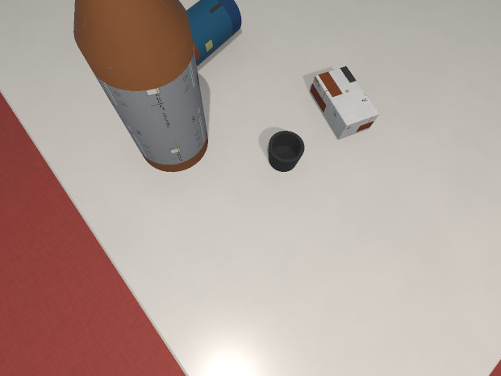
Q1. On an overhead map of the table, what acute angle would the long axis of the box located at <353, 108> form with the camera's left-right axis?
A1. 67 degrees

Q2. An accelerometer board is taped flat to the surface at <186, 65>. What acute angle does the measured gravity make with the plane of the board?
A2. 1 degree

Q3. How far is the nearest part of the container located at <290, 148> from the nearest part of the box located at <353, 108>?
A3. 43 mm

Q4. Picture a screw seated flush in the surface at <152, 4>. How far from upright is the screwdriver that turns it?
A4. 63 degrees

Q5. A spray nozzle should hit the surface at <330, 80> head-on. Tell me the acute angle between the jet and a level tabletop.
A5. 90 degrees

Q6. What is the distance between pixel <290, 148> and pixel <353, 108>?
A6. 69 mm

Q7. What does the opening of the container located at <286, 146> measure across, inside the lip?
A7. 26 mm

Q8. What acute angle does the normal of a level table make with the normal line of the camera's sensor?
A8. 22 degrees

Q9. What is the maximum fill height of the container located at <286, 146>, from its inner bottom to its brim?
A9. 18 mm

